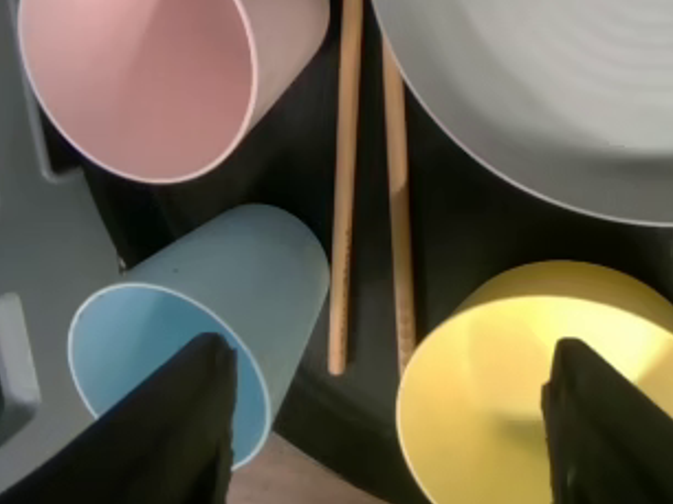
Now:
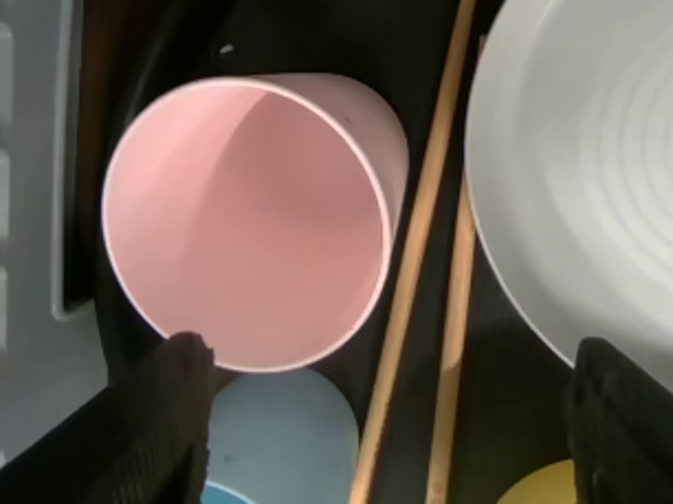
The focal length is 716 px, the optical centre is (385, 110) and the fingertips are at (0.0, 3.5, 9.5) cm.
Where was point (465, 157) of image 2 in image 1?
out of view
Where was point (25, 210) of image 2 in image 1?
out of view
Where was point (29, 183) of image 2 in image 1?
out of view
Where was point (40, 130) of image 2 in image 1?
out of view
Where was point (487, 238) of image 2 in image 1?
[405, 68]
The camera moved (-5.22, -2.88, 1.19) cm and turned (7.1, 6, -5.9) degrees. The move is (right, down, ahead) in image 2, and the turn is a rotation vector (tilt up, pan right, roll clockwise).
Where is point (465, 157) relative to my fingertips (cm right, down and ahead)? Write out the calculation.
Same point in image 1: out of view, so can't triangulate
Estimated depth ≈ 23.0 cm
Right of the camera = (x - centre x) × depth / focal length = (465 - 385) × 23.0 / 716 = 2.6 cm
Down from the camera = (y - centre y) × depth / focal length = (157 - 110) × 23.0 / 716 = 1.5 cm
Offset = (right, down, depth) - fingertips = (2.6, 1.5, 23.0) - (0.0, 3.5, 9.5) = (2.6, -2.0, 13.5) cm
Between the fingers? no
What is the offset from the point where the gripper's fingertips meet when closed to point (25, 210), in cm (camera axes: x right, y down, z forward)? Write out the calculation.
Same point in image 1: out of view, so can't triangulate
Estimated depth ≈ 23.2 cm
Right of the camera = (x - centre x) × depth / focal length = (25 - 385) × 23.2 / 716 = -11.7 cm
Down from the camera = (y - centre y) × depth / focal length = (210 - 110) × 23.2 / 716 = 3.2 cm
Offset = (right, down, depth) - fingertips = (-11.7, 3.2, 23.2) - (0.0, 3.5, 9.5) = (-11.7, -0.3, 13.7) cm
Between the fingers? no
